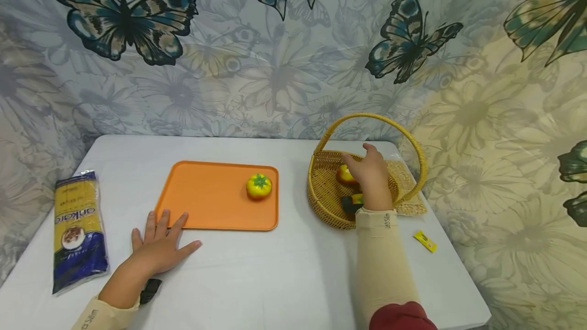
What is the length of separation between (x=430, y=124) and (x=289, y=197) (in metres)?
0.50

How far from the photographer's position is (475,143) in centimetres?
53.6

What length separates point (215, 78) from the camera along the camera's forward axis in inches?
21.17

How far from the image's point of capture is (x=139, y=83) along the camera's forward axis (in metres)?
0.53

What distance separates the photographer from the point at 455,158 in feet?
1.95

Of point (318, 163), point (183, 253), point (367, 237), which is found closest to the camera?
point (367, 237)

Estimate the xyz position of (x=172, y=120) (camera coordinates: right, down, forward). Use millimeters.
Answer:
(-340, -146, 638)

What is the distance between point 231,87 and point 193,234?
0.42 m

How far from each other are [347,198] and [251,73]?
410mm

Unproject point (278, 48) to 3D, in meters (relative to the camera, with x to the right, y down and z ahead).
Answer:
(-0.018, -0.287, 0.477)

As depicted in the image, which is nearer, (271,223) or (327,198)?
(271,223)

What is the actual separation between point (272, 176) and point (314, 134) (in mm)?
241

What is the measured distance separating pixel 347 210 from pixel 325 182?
0.543 ft

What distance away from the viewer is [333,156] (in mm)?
661

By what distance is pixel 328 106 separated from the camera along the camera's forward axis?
636 millimetres

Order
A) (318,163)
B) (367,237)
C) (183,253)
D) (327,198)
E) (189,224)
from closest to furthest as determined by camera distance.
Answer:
(367,237)
(183,253)
(189,224)
(327,198)
(318,163)

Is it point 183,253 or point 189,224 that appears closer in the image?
point 183,253

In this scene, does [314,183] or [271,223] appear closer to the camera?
[271,223]

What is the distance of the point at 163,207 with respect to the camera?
1.760 ft

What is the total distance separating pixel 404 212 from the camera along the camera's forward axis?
598 mm

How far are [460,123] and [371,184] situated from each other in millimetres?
400

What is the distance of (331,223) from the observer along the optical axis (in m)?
0.54

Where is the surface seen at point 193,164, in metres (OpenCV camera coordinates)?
(-0.267, -0.001, 0.618)
